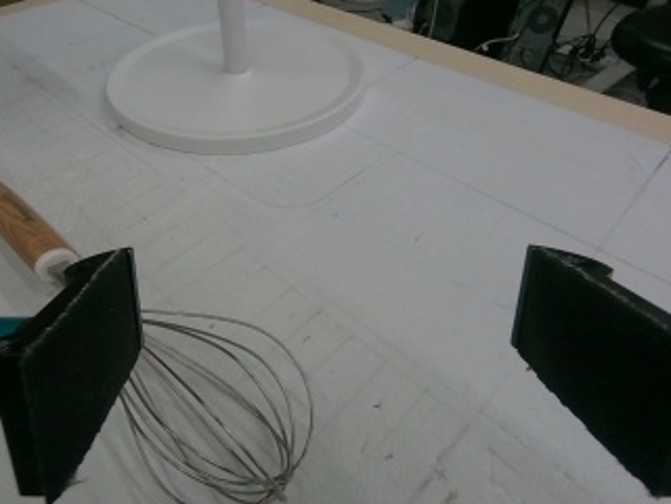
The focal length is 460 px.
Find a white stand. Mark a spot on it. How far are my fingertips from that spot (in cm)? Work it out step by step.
Where the fingertips would meet: at (314, 278), depth ~ 11.2 cm
White stand: at (202, 103), depth ~ 33.3 cm
Ahead = object depth - fingertip depth = 33.3 - 11.2 = 22.1 cm
Right of the fingertips ~ -6.4 cm
Down from the fingertips ~ -11.4 cm
Total distance = sqrt(ahead**2 + right**2 + down**2) = sqrt(22.1**2 + (-6.4)**2 + (-11.4)**2) = 25.7 cm
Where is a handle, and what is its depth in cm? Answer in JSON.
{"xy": [45, 253], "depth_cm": 21.1}
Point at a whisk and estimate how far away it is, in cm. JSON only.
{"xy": [219, 416], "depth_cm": 18.0}
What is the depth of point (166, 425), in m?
0.18
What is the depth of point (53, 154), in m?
0.31
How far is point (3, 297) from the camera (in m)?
0.23
